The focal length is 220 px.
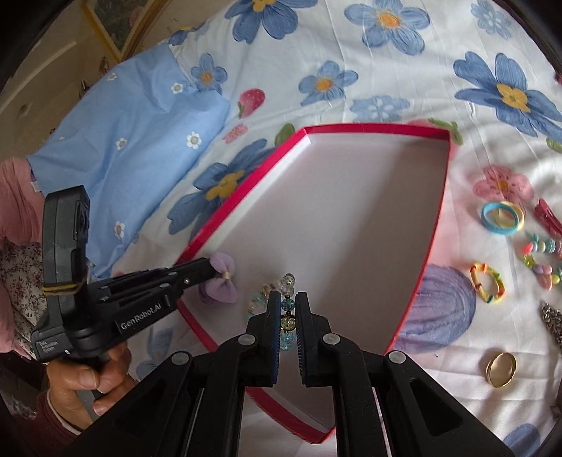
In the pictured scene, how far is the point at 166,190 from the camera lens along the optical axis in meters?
0.501

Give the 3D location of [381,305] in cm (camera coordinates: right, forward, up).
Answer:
(6.3, 12.7, -4.2)

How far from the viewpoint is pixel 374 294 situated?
5.29 inches

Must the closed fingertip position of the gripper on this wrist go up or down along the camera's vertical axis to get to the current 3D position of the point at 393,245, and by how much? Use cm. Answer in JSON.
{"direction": "up", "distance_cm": 3.3}

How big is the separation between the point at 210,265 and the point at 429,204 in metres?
0.200

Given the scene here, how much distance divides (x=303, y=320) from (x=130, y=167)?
622mm

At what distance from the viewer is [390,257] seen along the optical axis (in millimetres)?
145

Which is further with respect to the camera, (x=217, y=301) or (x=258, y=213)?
(x=258, y=213)

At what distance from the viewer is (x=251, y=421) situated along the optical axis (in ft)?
0.359

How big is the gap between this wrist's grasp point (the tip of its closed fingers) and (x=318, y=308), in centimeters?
3.1

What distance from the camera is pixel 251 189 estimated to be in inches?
10.23

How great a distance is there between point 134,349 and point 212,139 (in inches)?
22.42

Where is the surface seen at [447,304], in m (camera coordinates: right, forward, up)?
(0.106, 0.107, -0.041)

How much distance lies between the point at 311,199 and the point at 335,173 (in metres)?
0.046

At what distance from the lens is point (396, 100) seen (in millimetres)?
292

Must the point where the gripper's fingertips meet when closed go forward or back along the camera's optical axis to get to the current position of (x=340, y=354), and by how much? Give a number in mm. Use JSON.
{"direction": "back", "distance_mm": 61}

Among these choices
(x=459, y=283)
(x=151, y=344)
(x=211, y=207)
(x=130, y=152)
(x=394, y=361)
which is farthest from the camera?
(x=130, y=152)

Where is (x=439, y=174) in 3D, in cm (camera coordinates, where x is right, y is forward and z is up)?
(15.0, 16.3, 6.5)

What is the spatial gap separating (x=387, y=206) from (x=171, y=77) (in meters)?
0.836

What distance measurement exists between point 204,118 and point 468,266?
0.665 meters

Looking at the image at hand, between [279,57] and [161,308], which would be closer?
[161,308]

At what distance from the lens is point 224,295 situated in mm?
182

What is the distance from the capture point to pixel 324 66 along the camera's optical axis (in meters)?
0.368

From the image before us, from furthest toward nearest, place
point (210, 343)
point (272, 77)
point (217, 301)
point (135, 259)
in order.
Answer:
point (272, 77), point (135, 259), point (217, 301), point (210, 343)

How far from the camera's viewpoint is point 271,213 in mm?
238

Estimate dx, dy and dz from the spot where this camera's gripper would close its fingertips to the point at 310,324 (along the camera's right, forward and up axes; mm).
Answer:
(10, -40, 0)
